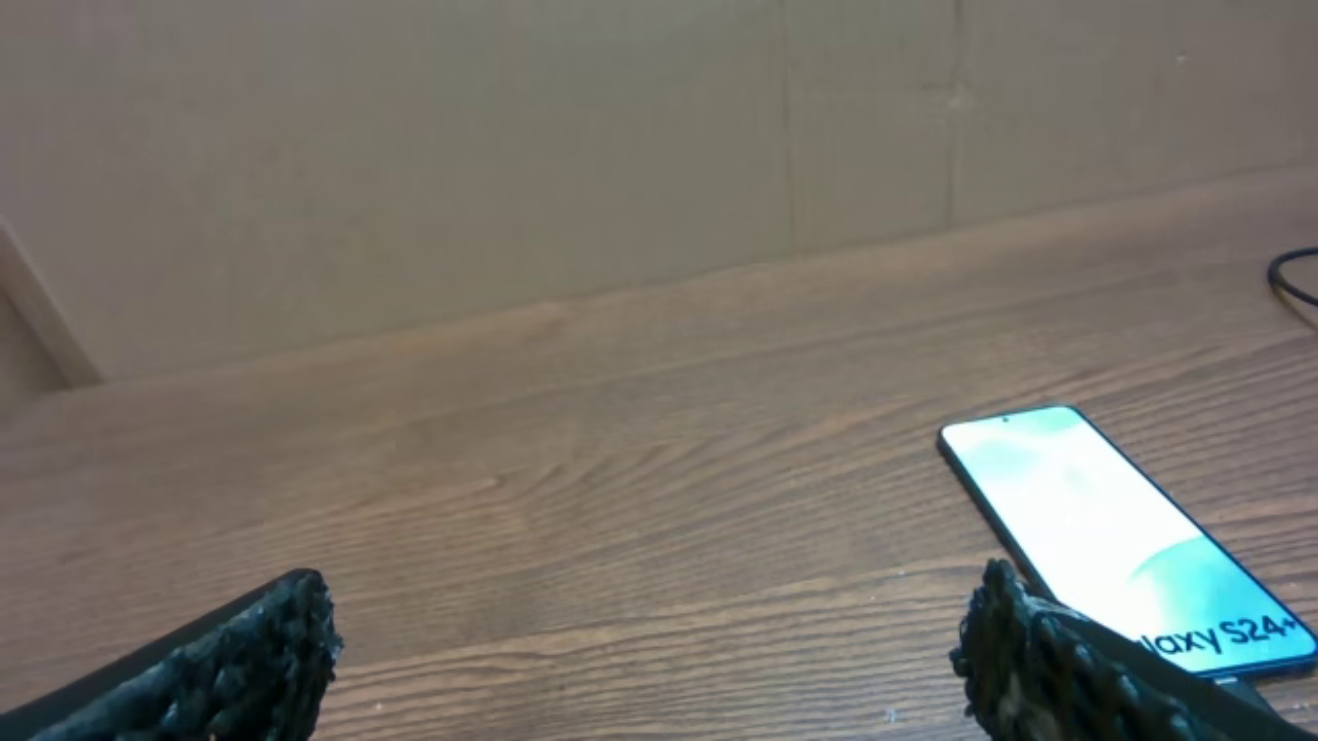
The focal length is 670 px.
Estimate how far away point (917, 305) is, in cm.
50.2
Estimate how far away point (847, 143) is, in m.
0.58
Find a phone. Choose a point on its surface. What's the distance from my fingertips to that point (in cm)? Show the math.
Where the fingertips would meet: pixel (654, 608), depth ≈ 9.5 cm
Phone: pixel (1108, 546), depth ≈ 28.0 cm
Forward = object depth - fingertip depth = 28.0 - 9.5 = 18.5 cm
Right of the fingertips ≈ 19.0 cm
Down from the fingertips ≈ 4.0 cm
Straight-line distance = √(forward² + right² + down²) = √(18.5² + 19.0² + 4.0²) = 26.8 cm
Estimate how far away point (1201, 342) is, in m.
0.41
